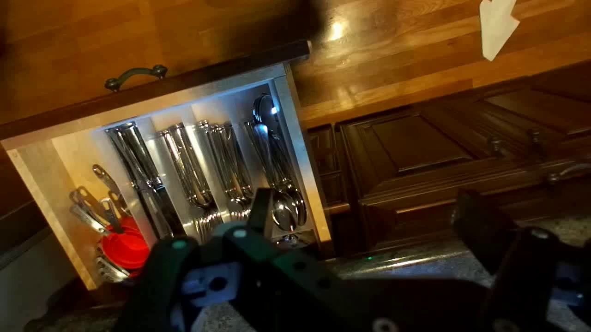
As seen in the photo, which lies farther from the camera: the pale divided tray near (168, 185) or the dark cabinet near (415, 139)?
The dark cabinet.
